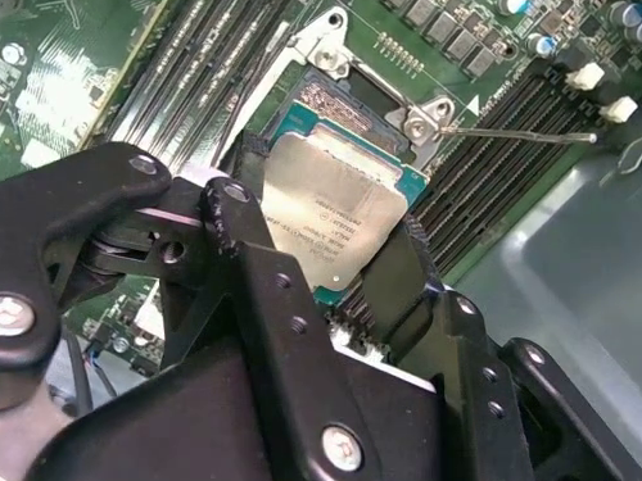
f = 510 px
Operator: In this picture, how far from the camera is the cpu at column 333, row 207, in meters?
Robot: 0.148 m
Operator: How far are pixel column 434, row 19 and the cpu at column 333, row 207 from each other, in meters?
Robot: 0.094 m
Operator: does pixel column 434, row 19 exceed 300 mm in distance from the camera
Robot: no
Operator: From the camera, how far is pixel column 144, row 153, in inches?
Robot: 4.3 in
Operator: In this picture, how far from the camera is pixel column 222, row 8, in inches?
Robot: 7.3 in
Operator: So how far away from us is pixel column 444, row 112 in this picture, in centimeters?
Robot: 21.3 cm
